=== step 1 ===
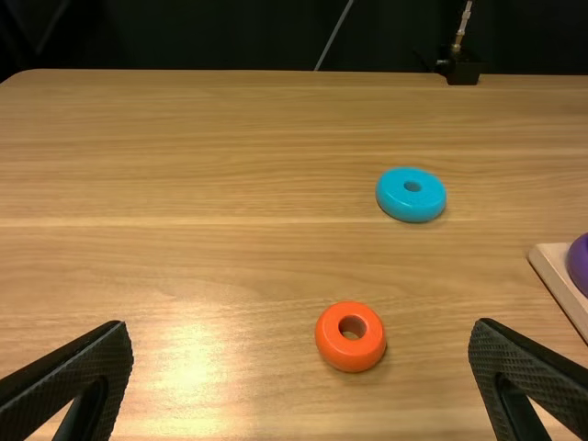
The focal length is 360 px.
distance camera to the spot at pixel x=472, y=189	35.3 cm.
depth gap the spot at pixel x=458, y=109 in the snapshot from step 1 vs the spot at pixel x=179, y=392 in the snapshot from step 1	28.1 cm.
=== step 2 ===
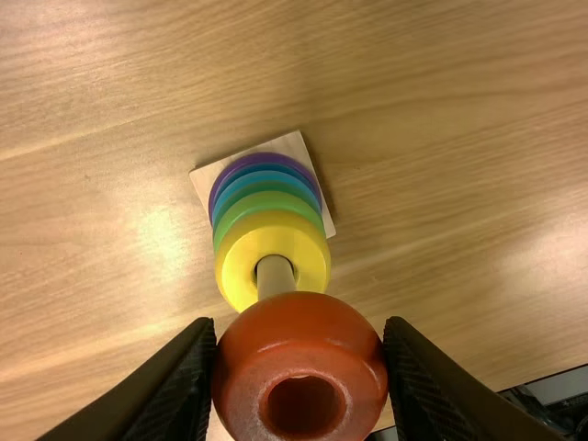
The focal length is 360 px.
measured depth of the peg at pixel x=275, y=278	12.8 cm.
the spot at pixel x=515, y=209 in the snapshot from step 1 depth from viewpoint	33.3 cm.
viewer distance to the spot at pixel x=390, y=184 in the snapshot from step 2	28.9 cm.
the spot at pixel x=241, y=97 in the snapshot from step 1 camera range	49.6 cm.
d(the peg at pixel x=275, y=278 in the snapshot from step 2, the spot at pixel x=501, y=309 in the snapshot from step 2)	29.6 cm.
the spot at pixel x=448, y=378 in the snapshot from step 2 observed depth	6.1 cm.
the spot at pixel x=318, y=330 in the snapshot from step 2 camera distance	7.7 cm.
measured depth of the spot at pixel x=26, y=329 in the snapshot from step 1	23.0 cm.
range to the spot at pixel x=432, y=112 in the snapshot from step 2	27.7 cm.
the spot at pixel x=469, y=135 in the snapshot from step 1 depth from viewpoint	43.4 cm.
